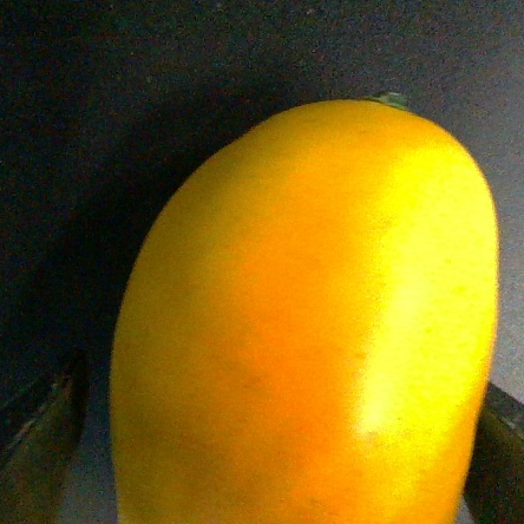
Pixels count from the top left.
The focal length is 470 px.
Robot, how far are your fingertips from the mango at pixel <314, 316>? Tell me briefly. The gap is 41 millimeters.
